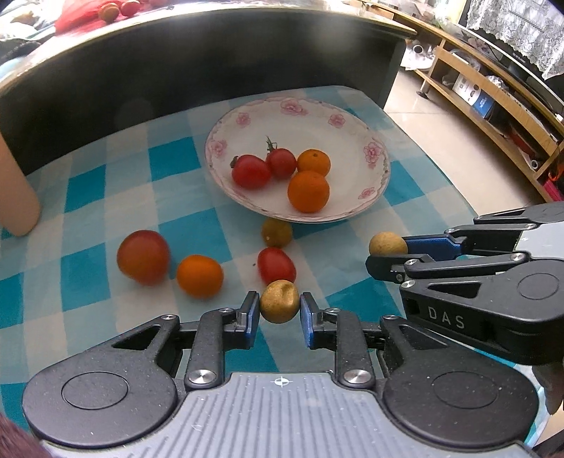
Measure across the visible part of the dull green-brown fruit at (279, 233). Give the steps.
True size ≈ 2.6 cm
Edge pixels: (261, 231), (292, 235)
Apparent size = √((292 − 261)² + (235 − 231)²) = 31 px
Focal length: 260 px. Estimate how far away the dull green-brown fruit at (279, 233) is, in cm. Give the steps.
Depth = focal length × true size ÷ apparent size = 260 × 2.6 ÷ 31 = 21.8 cm
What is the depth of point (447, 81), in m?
0.964
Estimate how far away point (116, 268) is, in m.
0.198
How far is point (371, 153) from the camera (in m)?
0.264
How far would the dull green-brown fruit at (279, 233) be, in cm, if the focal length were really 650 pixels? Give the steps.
Depth = focal length × true size ÷ apparent size = 650 × 2.6 ÷ 31 = 54.5 cm
